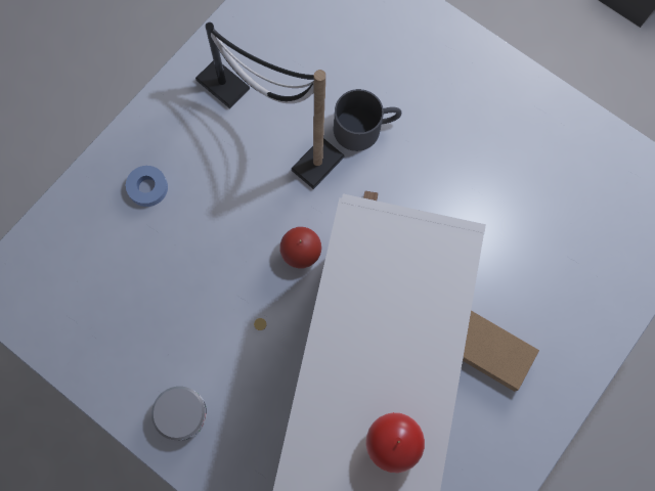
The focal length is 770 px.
<question>Estimate depth: the spot at pixel (412, 339).</question>
<answer>Around 1.01m.</answer>
<question>Find the depth of the can seen at (178, 413).</question>
<answer>Estimated at 1.23m.</answer>
<question>Estimate the camera's range to the spot at pixel (57, 38).</question>
<answer>Roughly 2.38m.</answer>
<question>Checking: how far is the box seen at (497, 352) from my camera right now?</question>
<answer>Close to 1.27m.</answer>
<question>camera to the spot at pixel (120, 461) longer than camera to the spot at pixel (203, 161)?</question>
<answer>yes</answer>
